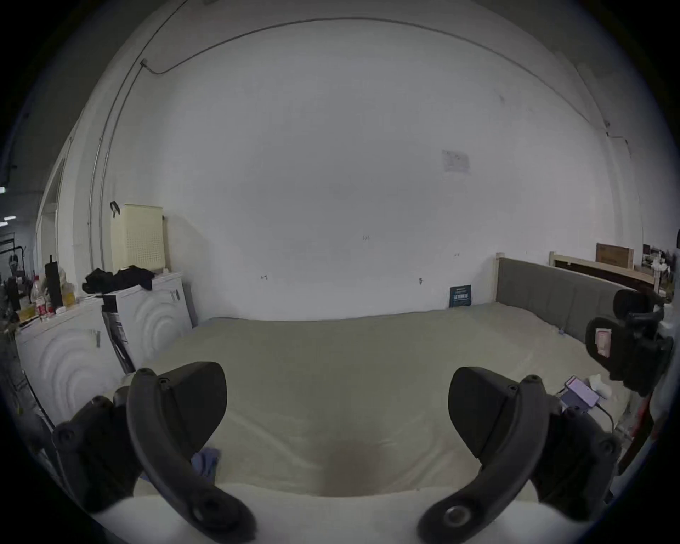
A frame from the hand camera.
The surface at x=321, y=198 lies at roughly 114 cm from the camera.
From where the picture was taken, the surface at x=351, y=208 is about 114 cm away.
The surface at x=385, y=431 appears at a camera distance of 39 cm.
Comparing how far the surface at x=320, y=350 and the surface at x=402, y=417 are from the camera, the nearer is the surface at x=402, y=417.
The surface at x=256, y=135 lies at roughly 106 cm from the camera.
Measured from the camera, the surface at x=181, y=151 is 106 cm away.
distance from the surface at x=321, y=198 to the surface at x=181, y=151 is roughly 125 cm
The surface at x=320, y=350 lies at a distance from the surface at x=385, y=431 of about 47 cm.
